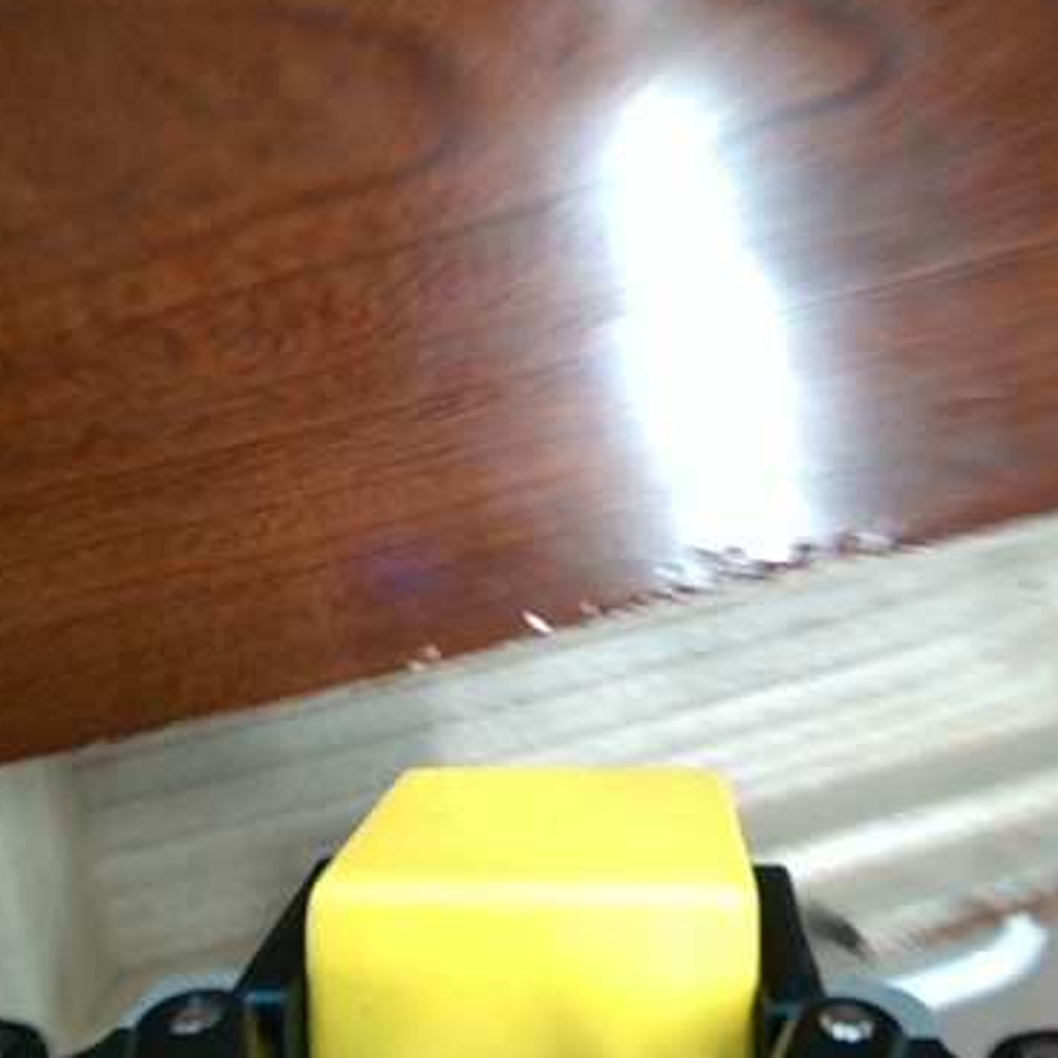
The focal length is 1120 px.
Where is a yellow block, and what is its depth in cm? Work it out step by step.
Position in the image: (531, 938)
Opposite edges: (312, 985), (756, 985)
Apparent size = 756 - 312 = 444 px
True size ≈ 4.8 cm
Depth = focal length · true size / apparent size = 1120 · 4.8 / 444 = 12.1 cm
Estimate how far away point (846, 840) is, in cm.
27.2
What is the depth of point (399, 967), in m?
0.120
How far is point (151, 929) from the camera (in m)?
0.276
